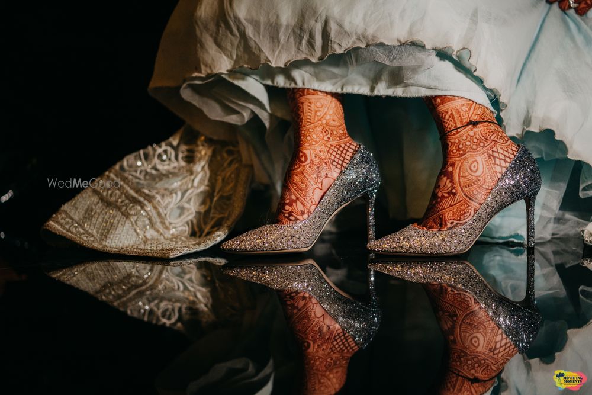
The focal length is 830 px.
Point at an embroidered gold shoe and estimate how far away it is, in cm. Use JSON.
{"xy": [472, 229], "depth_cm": 108.5}
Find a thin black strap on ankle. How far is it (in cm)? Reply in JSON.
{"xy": [467, 124], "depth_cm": 110.0}
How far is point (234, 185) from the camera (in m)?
1.36
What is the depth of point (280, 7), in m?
1.11
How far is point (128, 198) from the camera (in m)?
1.30
